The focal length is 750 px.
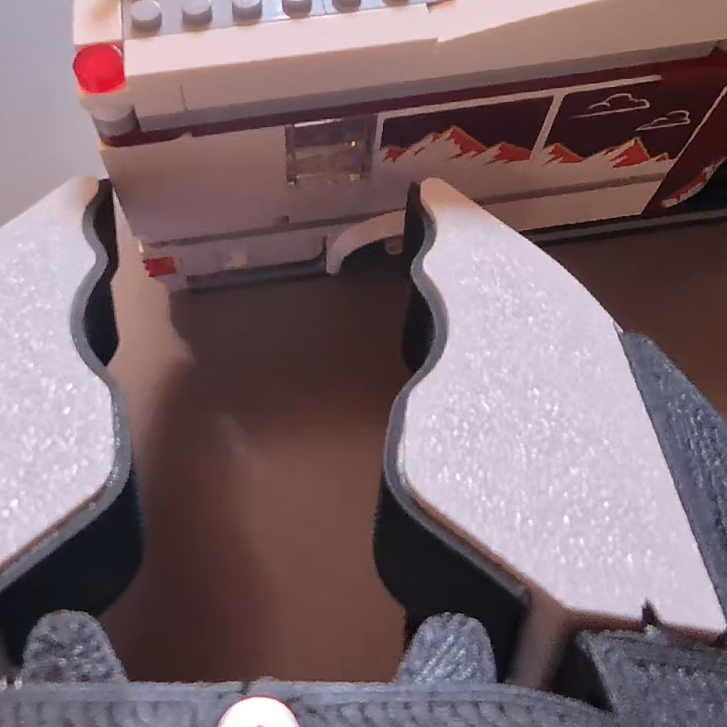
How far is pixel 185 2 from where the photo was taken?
0.347 feet

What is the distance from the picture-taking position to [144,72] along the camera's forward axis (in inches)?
4.03

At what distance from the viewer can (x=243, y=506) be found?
0.515 feet

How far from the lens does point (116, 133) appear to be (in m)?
0.113

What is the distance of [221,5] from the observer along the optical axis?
0.108m

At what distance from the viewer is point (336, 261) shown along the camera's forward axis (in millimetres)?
159

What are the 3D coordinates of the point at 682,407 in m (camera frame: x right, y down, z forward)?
(0.034, 0.004, 0.089)

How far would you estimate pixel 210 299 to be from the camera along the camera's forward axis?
0.567 feet

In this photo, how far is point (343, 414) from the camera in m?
0.166

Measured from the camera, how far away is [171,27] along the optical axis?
0.107 metres

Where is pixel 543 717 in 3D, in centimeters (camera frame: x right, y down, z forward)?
(1.1, 2.3, 5.9)
